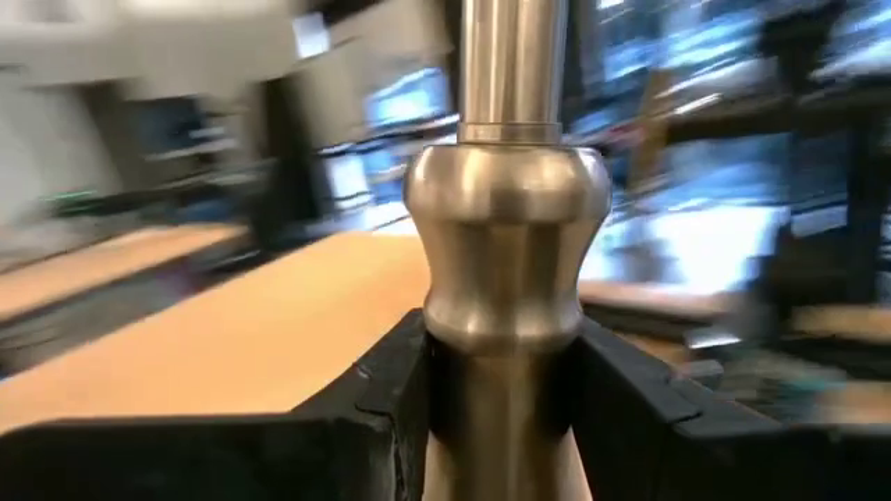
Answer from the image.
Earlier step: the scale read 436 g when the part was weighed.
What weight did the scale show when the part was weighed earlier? 436 g
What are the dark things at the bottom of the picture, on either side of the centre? They look like the black fingers of the gripper.
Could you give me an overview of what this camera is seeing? A shiny metal post with a flared, rounded section stands upright between two black gripper fingers. Behind it, an indoor room is heavily blurred, with light wood-toned surfaces on the left and bright, bluish glass on the right.
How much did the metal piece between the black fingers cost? Can't tell from the photo.
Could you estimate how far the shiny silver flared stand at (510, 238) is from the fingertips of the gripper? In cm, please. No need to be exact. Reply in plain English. Around 4 centimeters, I'd say.
